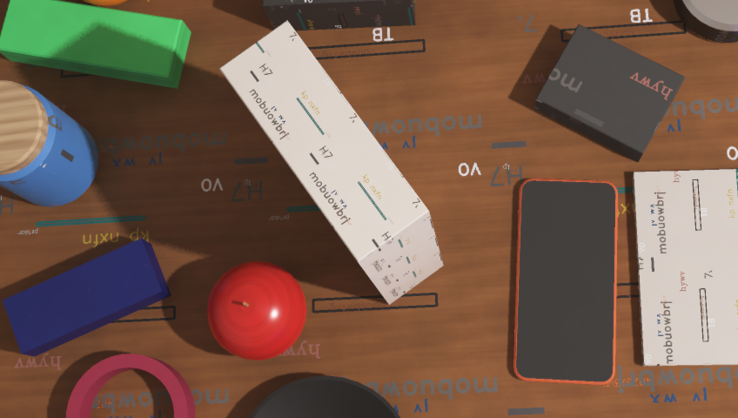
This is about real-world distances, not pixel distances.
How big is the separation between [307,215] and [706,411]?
346 millimetres

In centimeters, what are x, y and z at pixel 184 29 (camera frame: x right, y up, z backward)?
(-15.4, 15.0, -94.2)

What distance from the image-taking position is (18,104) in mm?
835

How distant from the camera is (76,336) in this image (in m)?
0.91

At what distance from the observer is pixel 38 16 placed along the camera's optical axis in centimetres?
94.5

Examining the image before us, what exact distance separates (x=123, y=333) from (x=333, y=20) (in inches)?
12.15

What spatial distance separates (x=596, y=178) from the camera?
0.90m

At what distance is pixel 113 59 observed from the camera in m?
0.93

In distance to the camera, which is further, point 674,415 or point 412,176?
point 412,176

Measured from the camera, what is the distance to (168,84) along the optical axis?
946 millimetres

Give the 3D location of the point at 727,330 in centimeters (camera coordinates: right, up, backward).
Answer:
(27.3, -9.2, -85.7)

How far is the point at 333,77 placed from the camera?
941 millimetres

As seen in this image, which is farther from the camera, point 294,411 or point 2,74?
point 2,74

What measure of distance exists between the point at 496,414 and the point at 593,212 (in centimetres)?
17.6

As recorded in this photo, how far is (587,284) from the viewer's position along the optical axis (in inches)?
34.51

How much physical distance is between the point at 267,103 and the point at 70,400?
0.33m

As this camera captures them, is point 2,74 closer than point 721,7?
No
